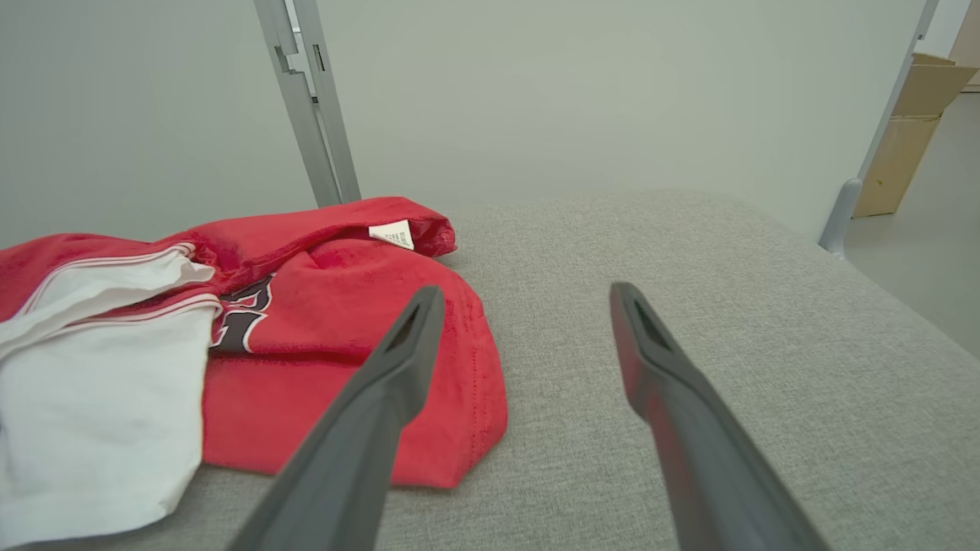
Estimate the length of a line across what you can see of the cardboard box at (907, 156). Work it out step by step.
Real size ~ 43.6 cm
Endpoints: (886, 213), (946, 59)
Size in the image = sqrt((946 - 886)**2 + (213 - 59)**2) = 165 px
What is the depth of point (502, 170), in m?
0.722
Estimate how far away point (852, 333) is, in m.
0.265
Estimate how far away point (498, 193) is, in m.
0.742
